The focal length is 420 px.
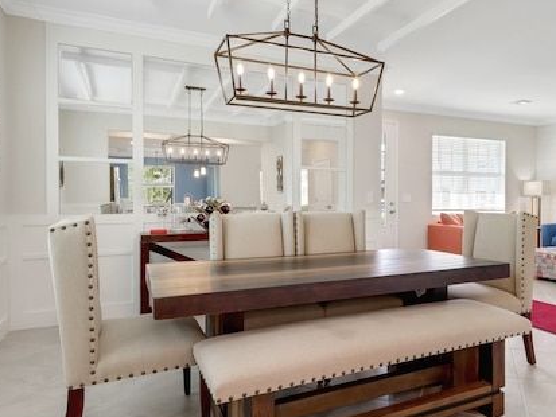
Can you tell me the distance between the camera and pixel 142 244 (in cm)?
393

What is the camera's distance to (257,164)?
4956 millimetres

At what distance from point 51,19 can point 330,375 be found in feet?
12.6

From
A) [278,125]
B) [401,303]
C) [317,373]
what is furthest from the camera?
[278,125]

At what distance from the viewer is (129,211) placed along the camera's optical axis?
419 cm

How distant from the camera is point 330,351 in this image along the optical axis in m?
1.61

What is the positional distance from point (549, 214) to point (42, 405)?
846cm

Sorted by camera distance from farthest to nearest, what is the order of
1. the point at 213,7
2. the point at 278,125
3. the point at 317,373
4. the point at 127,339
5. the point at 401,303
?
the point at 278,125 → the point at 213,7 → the point at 401,303 → the point at 127,339 → the point at 317,373

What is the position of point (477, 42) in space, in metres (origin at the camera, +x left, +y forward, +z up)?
(-2.02, 4.07, 1.68)

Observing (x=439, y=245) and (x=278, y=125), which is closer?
(x=278, y=125)

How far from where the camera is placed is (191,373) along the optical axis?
2.77 meters

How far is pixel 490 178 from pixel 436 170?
1.32 metres

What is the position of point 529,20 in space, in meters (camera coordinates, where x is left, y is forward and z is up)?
(-2.23, 3.51, 1.66)

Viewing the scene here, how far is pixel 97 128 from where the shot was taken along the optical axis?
13.4ft

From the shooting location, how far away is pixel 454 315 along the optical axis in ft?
6.43

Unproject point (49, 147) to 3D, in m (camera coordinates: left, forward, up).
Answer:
(1.92, 3.92, 0.52)

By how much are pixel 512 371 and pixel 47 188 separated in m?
3.90

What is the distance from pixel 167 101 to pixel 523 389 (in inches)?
157

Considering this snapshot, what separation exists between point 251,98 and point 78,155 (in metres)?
2.39

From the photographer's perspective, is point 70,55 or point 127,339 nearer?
point 127,339

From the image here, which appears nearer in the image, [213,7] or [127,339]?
[127,339]

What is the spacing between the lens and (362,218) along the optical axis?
3.02 m

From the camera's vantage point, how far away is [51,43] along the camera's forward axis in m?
3.92
